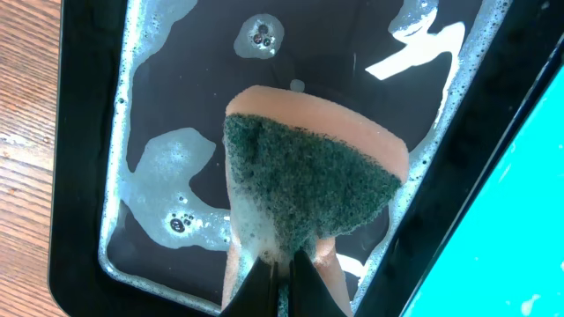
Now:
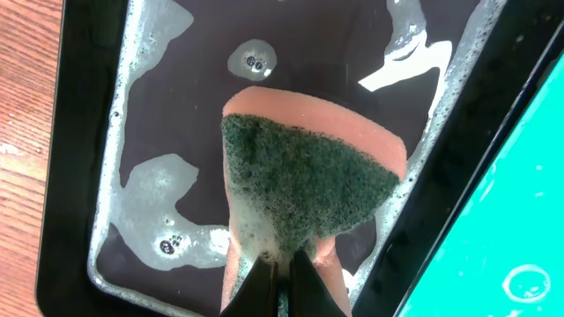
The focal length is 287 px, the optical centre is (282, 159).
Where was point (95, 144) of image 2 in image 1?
[101, 132]
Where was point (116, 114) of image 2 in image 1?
[121, 100]
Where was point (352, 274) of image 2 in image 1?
[363, 262]
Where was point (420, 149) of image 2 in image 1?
[435, 130]
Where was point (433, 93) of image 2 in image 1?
[446, 72]
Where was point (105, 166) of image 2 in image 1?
[112, 154]
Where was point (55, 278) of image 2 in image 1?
[67, 266]
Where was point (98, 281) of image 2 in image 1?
[109, 269]
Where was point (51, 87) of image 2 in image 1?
[55, 75]
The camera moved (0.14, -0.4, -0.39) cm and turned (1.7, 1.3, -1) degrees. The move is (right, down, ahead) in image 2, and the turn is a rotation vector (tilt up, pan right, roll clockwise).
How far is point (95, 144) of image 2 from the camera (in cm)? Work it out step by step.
Match in image 1: (101, 132)
Lens distortion: small
With the camera's turn undone = (101, 132) rotated by (-1.7, -1.3, 1) degrees = (93, 137)
Shift in y = 137 - 144 = -7 px, too small to triangulate
Depth ~ 16.5 cm
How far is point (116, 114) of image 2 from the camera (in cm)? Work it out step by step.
Match in image 1: (121, 100)
Lens distortion: small
With the camera's turn undone = (121, 100) rotated by (-1.7, -1.3, 1) degrees = (114, 105)
Shift in y = 105 - 114 = -9 px, too small to triangulate
Depth ~ 16.6 cm
